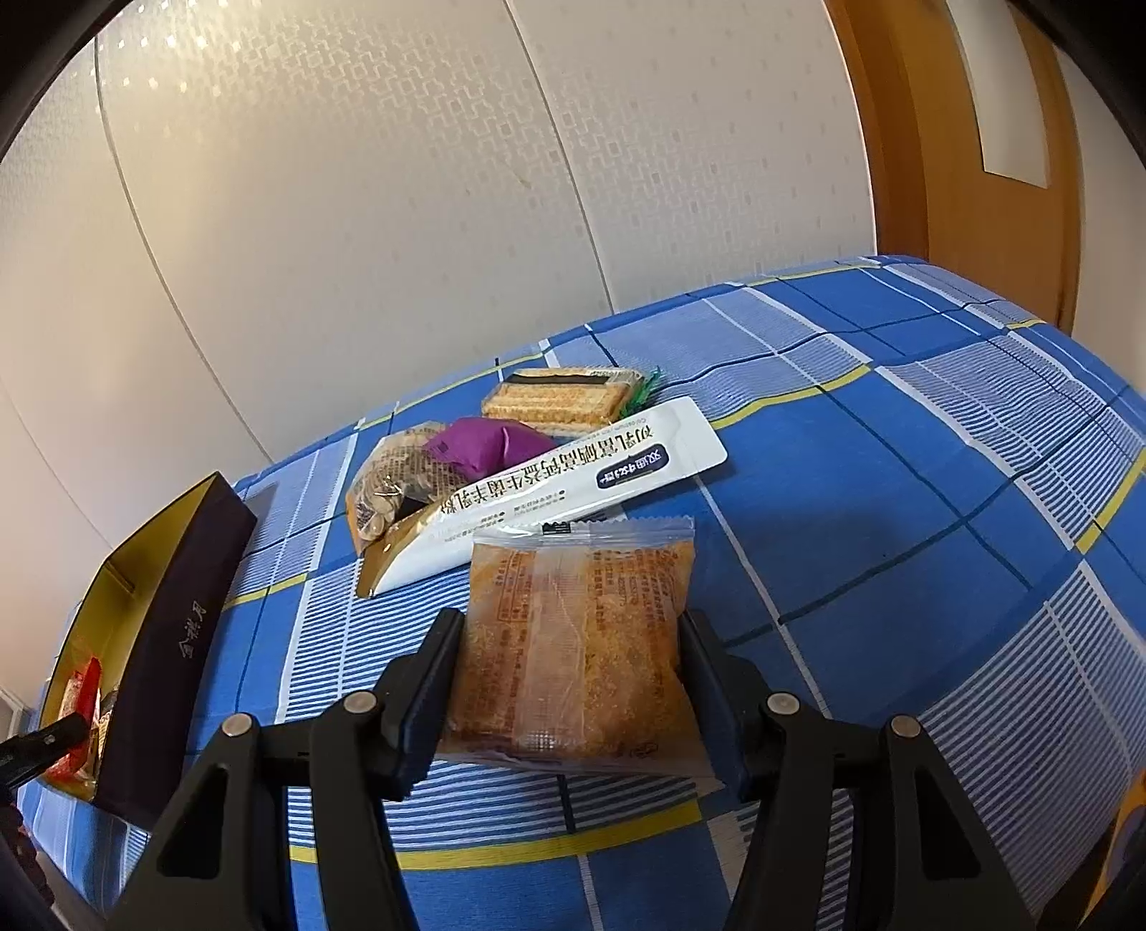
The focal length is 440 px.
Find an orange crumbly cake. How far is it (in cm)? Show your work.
Position in the image: (574, 645)
Opposite edges: (464, 644), (677, 640)
Size in pixels = √((677 − 464)² + (644 − 640)²) = 213 px
Real size ≈ 5.4 cm
Distance from the camera = focal length × real size ÷ size in pixels = 440 × 5.4 ÷ 213 = 11.2 cm
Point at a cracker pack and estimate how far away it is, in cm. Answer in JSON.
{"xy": [559, 402], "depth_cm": 23.1}
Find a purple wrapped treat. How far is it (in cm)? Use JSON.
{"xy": [488, 445], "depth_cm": 18.9}
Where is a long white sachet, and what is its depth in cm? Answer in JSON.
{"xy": [559, 488], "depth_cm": 17.9}
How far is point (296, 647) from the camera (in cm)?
17.9
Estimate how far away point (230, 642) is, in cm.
19.6
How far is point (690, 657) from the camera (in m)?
0.097
